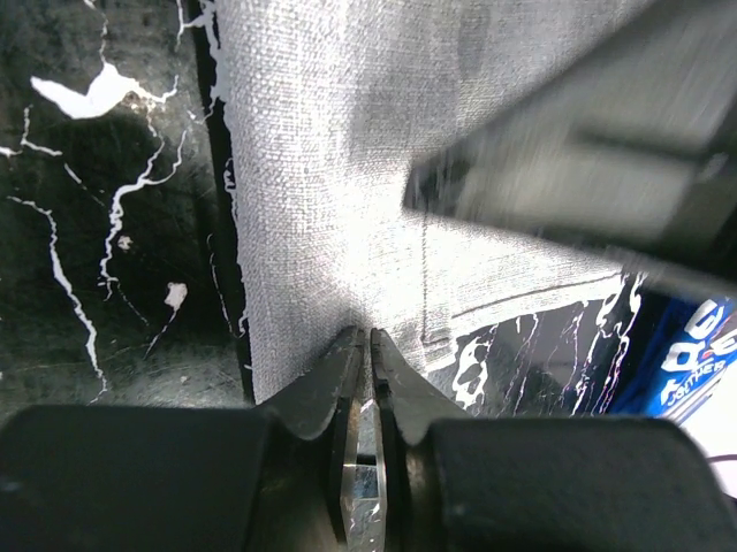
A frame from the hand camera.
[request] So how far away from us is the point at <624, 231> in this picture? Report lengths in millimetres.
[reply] 95mm
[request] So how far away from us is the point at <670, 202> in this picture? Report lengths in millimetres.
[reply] 91mm
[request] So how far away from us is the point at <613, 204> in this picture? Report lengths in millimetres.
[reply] 93mm
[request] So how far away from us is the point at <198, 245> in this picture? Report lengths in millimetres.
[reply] 110mm
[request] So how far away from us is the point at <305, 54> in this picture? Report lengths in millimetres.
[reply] 104mm
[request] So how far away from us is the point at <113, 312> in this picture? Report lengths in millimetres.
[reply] 105mm
